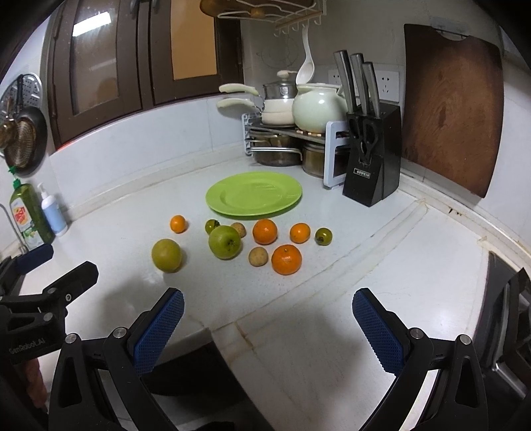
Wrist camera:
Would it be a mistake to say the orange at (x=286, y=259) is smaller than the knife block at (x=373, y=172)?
no
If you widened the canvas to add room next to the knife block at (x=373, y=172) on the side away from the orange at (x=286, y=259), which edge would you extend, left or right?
right
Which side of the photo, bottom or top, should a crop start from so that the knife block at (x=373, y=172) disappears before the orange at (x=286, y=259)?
top
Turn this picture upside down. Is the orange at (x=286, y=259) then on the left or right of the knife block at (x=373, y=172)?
right
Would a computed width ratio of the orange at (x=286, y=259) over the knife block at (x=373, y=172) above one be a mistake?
yes
